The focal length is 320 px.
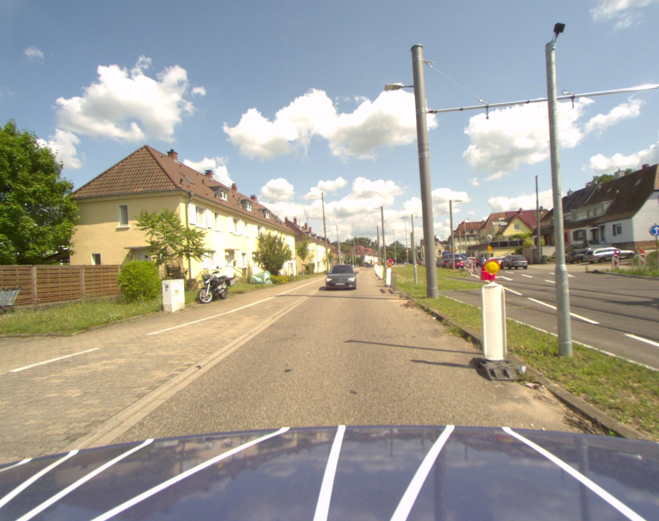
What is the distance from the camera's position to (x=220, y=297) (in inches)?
578

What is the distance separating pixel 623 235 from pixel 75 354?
4853cm

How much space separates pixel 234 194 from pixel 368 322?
29.4 m

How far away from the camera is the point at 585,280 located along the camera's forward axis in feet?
57.0

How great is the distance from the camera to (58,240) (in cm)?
1840

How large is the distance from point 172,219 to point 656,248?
44.0 m

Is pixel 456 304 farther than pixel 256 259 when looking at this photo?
No

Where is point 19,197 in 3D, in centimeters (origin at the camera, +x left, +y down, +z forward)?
(1588, -321, 1722)

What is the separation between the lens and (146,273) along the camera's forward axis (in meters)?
13.3

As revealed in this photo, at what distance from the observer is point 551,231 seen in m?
50.0

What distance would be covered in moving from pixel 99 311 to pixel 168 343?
6.39 m

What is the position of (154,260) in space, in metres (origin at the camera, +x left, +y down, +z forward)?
(10.78, 0.00, 20.22)

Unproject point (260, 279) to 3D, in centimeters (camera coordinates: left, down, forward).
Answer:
(536, 148, 2533)

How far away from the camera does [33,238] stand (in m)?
18.1

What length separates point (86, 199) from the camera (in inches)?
806

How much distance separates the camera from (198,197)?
21.4 m

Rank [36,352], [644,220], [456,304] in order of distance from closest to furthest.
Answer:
[36,352] → [456,304] → [644,220]

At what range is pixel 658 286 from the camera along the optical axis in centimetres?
1331

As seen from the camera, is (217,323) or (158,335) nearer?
(158,335)

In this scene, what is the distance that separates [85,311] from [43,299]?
2351 millimetres

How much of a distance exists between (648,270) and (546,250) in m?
28.0

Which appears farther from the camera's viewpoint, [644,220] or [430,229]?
[644,220]

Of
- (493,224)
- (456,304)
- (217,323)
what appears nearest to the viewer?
(217,323)
